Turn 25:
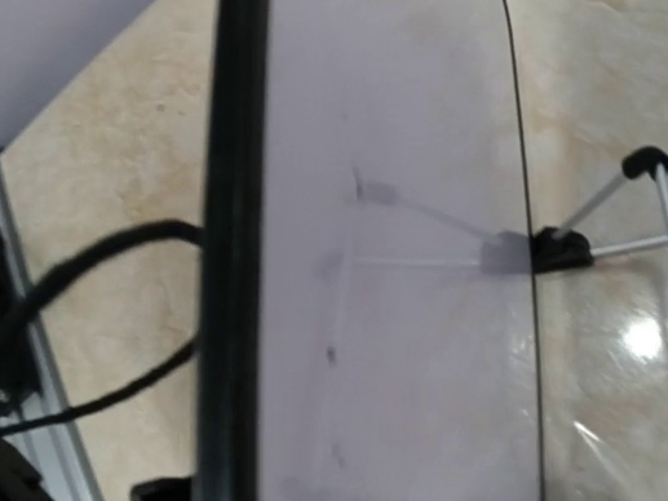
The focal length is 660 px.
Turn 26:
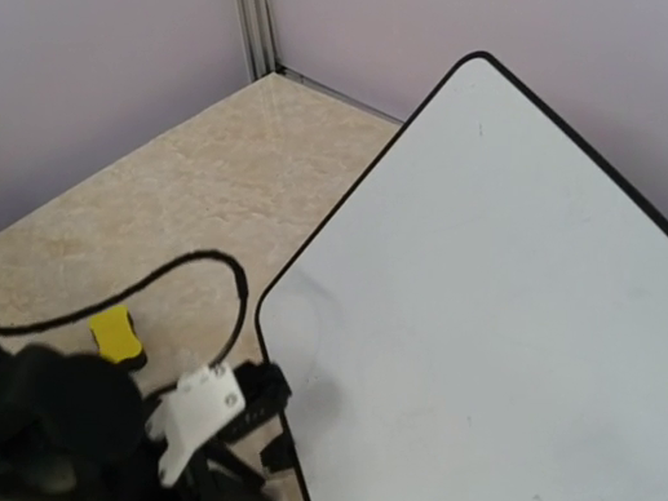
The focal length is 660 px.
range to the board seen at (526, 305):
35.5 centimeters
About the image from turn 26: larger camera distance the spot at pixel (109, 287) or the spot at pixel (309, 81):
the spot at pixel (309, 81)
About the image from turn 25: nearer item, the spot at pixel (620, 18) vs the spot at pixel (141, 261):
the spot at pixel (620, 18)
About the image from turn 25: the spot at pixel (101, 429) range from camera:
48.3 centimeters
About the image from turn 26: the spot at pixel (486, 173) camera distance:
41.1 centimeters
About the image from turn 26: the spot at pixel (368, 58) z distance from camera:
83.3 centimeters
